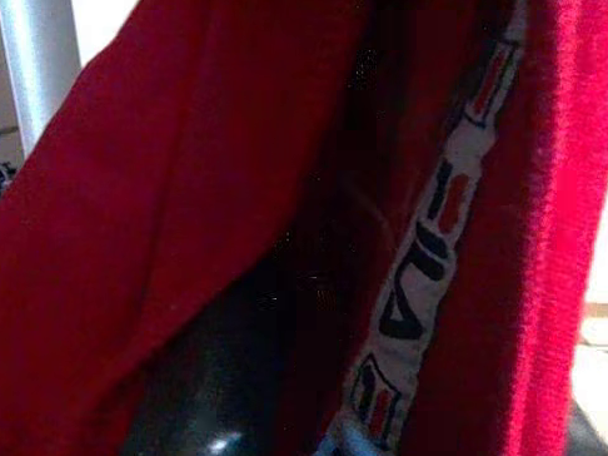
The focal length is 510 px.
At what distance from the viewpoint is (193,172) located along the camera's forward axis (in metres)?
0.065

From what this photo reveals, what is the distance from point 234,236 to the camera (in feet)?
0.207

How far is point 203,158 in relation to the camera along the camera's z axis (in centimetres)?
6.4

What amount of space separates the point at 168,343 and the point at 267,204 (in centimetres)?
2.1

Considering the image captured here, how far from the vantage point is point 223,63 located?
0.062 metres

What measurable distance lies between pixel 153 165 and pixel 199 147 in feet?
0.049

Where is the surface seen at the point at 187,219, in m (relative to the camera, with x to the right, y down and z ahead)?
(-0.015, -0.001, 0.066)

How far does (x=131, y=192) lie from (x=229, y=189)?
0.89 inches

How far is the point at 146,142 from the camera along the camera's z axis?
7.8cm

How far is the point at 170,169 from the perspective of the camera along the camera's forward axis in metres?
0.073

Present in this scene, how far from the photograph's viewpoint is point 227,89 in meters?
0.062

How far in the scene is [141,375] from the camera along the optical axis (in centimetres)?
6.7

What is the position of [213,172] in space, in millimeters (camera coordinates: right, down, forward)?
(-11, -7, 64)
